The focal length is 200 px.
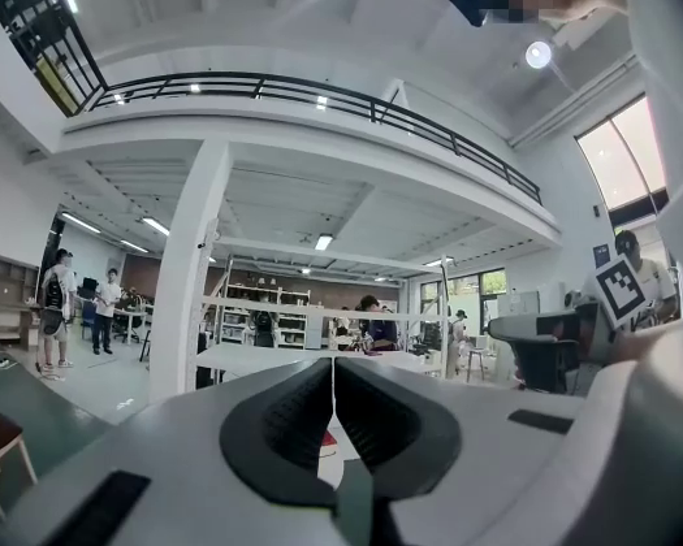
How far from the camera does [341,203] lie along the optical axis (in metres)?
2.644

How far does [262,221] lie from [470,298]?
18.221 ft

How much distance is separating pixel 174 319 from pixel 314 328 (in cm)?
546.8

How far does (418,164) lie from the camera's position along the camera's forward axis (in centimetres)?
169.6

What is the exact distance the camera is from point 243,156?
140.6 centimetres

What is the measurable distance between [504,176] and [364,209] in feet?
8.567

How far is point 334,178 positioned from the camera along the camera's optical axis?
6.989 feet

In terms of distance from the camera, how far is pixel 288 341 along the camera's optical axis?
5962 mm

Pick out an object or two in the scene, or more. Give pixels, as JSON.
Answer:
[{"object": "red book", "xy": [327, 440]}]

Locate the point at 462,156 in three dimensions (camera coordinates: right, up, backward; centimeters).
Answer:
(174.3, 163.5, -230.9)

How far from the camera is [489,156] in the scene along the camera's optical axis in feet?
8.230

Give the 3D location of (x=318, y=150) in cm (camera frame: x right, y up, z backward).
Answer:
(-18.2, 99.6, -141.8)

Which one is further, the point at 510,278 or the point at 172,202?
the point at 510,278

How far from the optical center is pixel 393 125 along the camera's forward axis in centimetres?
207.0

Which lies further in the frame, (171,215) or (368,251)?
(368,251)

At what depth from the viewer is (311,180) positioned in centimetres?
215.7

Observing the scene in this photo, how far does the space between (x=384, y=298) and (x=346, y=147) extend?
18.906ft

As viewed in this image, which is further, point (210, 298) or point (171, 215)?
point (171, 215)
